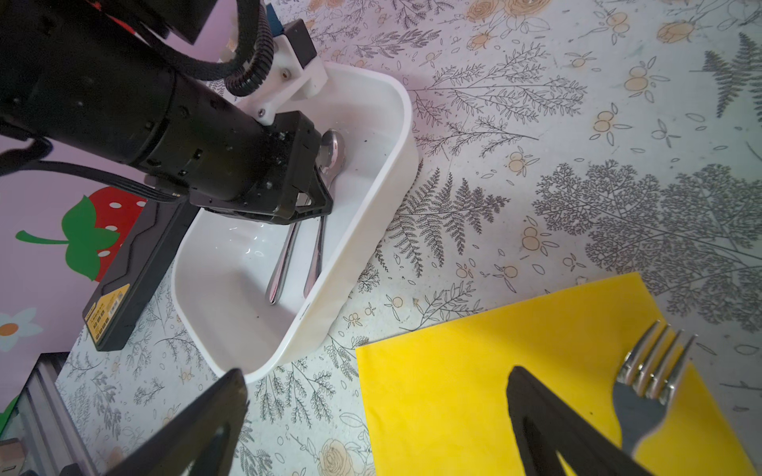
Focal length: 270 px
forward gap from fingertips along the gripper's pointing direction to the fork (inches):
1
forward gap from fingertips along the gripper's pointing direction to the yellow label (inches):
8
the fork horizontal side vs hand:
right
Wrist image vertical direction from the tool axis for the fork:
down
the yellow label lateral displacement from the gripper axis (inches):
left 14
